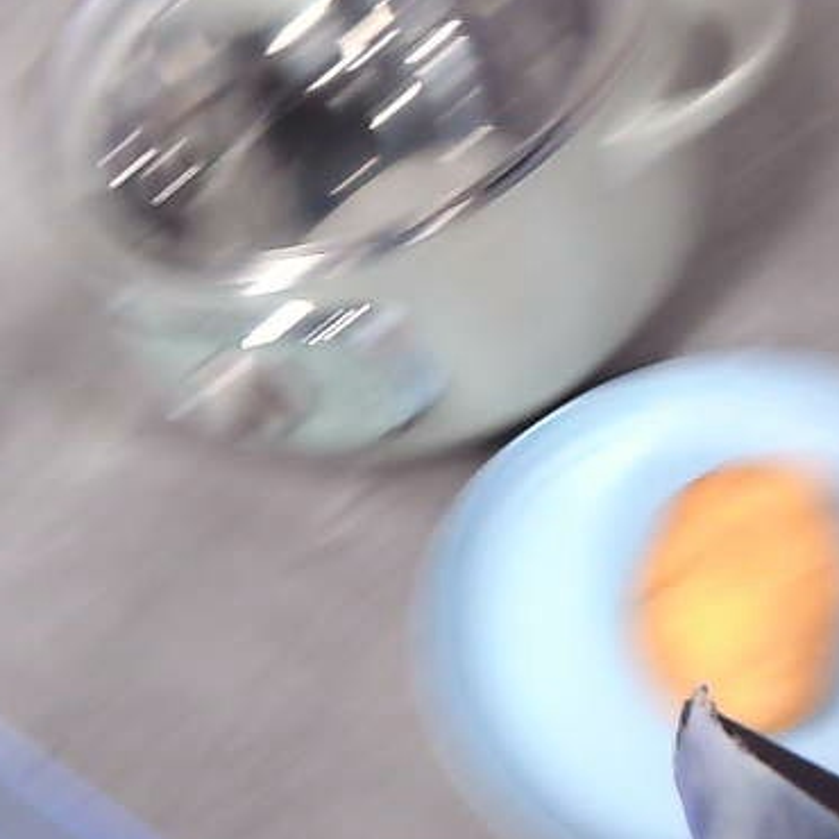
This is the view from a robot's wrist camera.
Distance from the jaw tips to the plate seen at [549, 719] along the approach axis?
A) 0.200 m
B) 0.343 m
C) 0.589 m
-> A
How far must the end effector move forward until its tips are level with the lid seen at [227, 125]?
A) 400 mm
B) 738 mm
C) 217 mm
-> A
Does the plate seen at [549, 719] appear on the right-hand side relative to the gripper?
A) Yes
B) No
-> A
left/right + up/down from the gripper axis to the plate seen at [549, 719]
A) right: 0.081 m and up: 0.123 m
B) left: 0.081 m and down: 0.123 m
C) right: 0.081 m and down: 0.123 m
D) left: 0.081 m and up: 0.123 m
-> C
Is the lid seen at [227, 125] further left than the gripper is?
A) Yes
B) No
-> A
